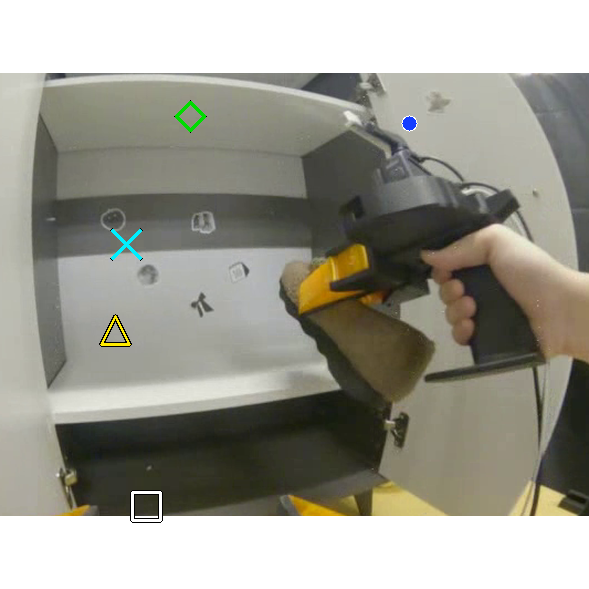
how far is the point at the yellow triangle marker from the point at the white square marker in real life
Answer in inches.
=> 13
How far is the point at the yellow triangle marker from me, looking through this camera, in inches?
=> 21
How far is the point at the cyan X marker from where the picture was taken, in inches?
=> 22
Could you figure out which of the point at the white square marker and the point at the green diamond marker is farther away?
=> point at the green diamond marker
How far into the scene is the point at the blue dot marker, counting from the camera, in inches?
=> 18
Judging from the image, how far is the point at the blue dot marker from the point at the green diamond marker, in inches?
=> 13
